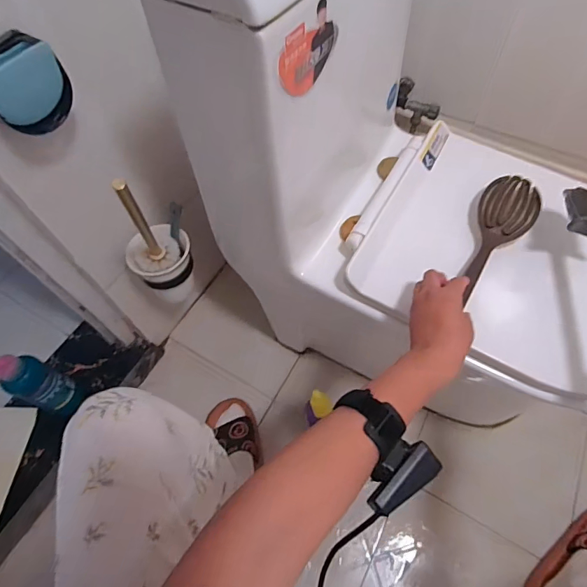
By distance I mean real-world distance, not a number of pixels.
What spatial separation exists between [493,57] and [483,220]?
435mm

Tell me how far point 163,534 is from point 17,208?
17.63 inches

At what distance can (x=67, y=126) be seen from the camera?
52.2 cm

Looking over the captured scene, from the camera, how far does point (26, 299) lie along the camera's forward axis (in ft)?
3.59

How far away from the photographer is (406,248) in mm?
588

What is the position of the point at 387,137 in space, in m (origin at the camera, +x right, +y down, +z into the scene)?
(0.170, -0.285, 0.698)

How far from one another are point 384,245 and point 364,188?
0.15m

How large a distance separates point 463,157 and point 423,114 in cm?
26.0

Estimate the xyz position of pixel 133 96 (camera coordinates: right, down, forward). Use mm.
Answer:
(-230, -290, 573)

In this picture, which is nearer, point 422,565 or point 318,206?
point 318,206

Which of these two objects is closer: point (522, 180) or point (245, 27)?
point (245, 27)

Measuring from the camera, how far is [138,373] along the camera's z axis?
35.92 inches

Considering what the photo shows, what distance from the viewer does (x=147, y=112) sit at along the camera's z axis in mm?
604

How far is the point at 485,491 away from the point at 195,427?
61.3 cm

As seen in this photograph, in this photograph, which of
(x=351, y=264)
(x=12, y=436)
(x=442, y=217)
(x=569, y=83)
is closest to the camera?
(x=351, y=264)

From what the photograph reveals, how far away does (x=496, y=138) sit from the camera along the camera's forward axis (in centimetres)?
89.7

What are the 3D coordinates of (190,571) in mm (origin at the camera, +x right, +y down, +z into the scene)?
(-61, 165, 275)

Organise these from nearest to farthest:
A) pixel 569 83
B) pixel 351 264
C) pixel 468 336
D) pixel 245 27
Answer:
pixel 245 27 < pixel 468 336 < pixel 351 264 < pixel 569 83

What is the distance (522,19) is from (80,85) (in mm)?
749

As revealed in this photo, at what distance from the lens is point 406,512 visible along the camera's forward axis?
0.82 m

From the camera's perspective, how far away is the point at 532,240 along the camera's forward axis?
0.58m

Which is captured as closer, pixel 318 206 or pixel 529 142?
pixel 318 206

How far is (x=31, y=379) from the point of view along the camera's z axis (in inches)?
29.51
